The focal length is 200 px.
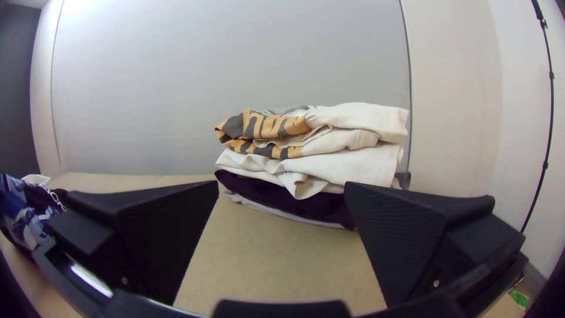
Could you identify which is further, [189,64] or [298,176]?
[189,64]

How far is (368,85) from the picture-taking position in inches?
25.96

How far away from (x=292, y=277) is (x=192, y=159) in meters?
0.58

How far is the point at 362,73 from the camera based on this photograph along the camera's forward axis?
65.0 centimetres

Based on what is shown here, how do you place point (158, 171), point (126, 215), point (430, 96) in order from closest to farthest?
point (126, 215), point (430, 96), point (158, 171)

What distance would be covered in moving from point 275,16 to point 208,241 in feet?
2.14

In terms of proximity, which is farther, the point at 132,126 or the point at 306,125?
the point at 132,126

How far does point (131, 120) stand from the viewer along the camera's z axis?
0.63m

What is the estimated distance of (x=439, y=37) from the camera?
1.548 ft

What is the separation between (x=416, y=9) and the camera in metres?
0.54

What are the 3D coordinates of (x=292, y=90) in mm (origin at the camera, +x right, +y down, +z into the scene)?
(30, -145, 648)

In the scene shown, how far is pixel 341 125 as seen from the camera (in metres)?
0.27

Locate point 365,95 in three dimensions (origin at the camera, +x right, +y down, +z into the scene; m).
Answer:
(0.292, -0.139, 0.666)

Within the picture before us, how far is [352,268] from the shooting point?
206 mm

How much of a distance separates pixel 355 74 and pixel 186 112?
0.60 meters

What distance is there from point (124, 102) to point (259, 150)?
668 mm

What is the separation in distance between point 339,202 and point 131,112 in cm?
77.9

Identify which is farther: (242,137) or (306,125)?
(242,137)

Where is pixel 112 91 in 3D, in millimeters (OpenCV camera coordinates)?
(-701, -179, 598)

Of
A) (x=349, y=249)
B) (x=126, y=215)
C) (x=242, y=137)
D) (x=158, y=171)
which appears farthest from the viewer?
(x=158, y=171)

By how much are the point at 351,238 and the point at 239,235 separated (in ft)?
0.57

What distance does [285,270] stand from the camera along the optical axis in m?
0.22

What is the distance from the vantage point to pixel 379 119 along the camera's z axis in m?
0.25
